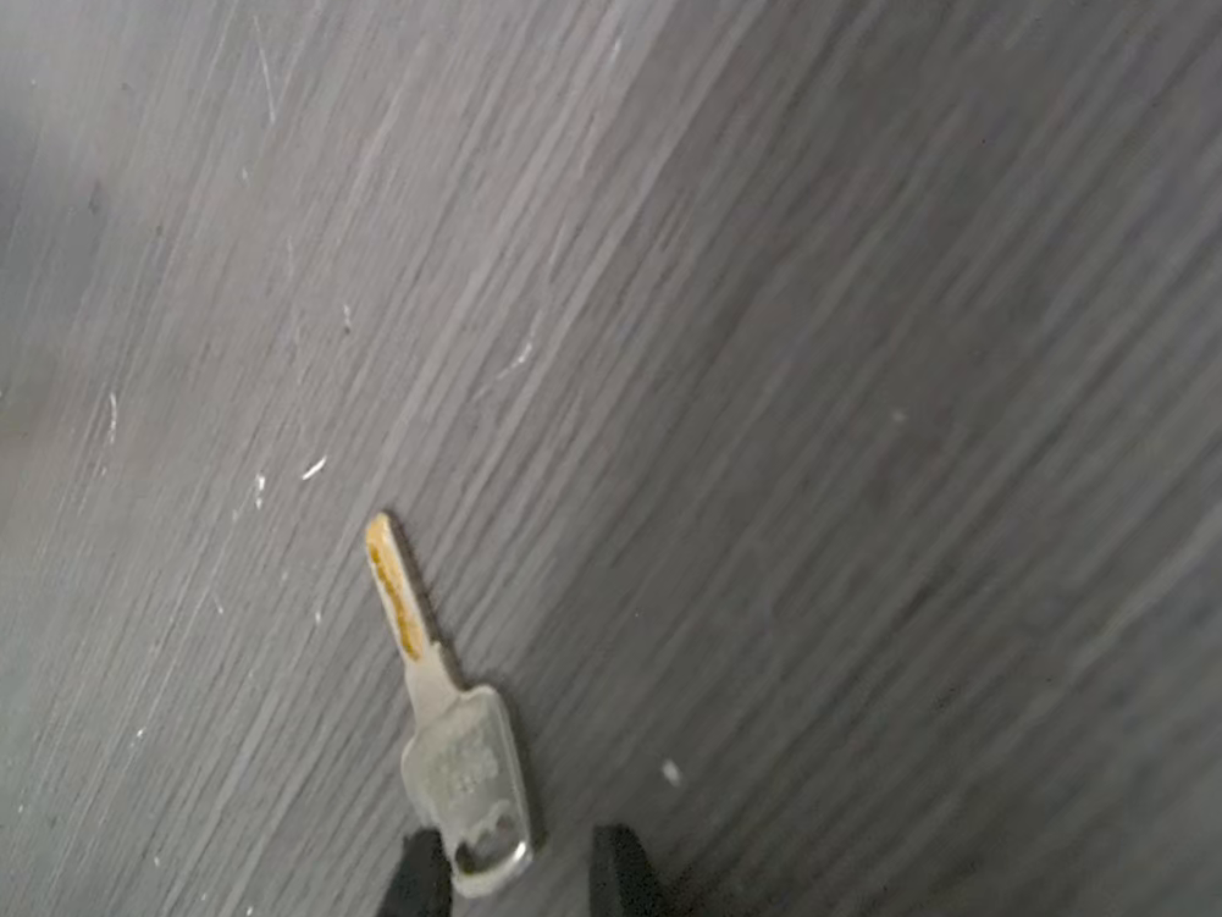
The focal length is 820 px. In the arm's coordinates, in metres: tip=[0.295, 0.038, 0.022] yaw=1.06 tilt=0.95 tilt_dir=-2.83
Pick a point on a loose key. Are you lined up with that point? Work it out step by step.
Loose key: pixel (464, 762)
Going straight down, the gripper lands at: (578, 842)
Offset right in the picture ≈ -0.018 m
Offset up in the picture ≈ 0.006 m
Picture right, in the arm's axes = (cos(yaw), sin(yaw)) = (cos(1.06), sin(1.06)) = (0.489, 0.872)
Picture up, in the arm's axes = (-sin(yaw), cos(yaw)) = (-0.872, 0.489)
Move = offset right × picture right + offset up × picture up = -0.018 × (0.489, 0.872) + 0.006 × (-0.872, 0.489) = (-0.014, -0.013) m
Goal = tip + move = (0.295, 0.038) + (-0.014, -0.013) = (0.281, 0.025) m
Distance to move = √((-0.014)² + (-0.013)²) = 0.019 m
Lined up (within 0.02 m)? 0.019 < 0.02, so yes
